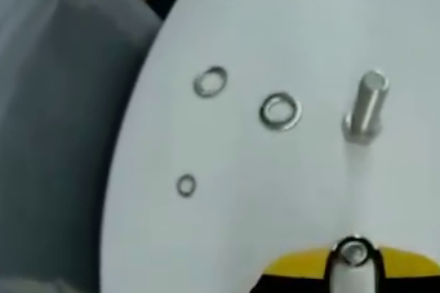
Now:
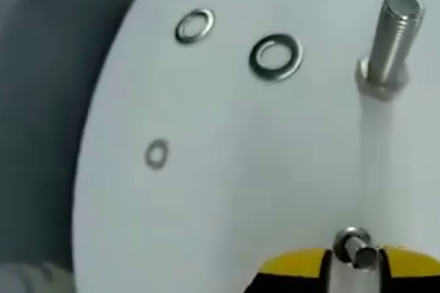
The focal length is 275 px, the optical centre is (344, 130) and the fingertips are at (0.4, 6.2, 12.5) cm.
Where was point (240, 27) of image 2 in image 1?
[250, 83]
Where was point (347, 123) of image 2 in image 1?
[336, 161]
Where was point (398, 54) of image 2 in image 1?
[373, 114]
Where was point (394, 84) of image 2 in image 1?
[371, 133]
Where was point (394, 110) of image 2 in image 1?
[372, 151]
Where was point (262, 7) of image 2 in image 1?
[264, 63]
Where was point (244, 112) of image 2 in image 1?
[255, 154]
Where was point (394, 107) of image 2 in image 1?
[372, 149]
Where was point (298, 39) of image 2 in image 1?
[297, 98]
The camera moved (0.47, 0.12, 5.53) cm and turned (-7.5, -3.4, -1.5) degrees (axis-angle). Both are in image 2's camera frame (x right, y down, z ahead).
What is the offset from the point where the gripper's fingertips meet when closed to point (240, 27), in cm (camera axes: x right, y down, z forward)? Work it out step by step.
In image 1: (250, 83)
Lens distortion: too large to triangulate
Estimated depth ≈ 18.1 cm
Right of the camera ≈ -7.6 cm
Down from the camera ≈ -7.5 cm
Offset = (right, down, depth) - fingertips = (-7.6, -7.5, 18.1) - (0.4, 6.2, 12.5) = (-8.0, -13.7, 5.6) cm
Between the fingers? no
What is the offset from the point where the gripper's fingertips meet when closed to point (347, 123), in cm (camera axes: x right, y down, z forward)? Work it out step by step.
In image 1: (336, 161)
Lens distortion: small
Without the rotation = (336, 161) rotated by (7.5, 3.4, 1.5) degrees = (352, 125)
Disparity in x = 352 - 347 = 5 px, too small to triangulate
Estimated depth ≈ 16.0 cm
Right of the camera = (x - centre x) × depth / focal length = (347 - 344) × 16.0 / 275 = 0.2 cm
Down from the camera = (y - centre y) × depth / focal length = (123 - 130) × 16.0 / 275 = -0.4 cm
Offset = (right, down, depth) - fingertips = (0.2, -0.4, 16.0) - (0.4, 6.2, 12.5) = (-0.2, -6.6, 3.5) cm
Between the fingers? no
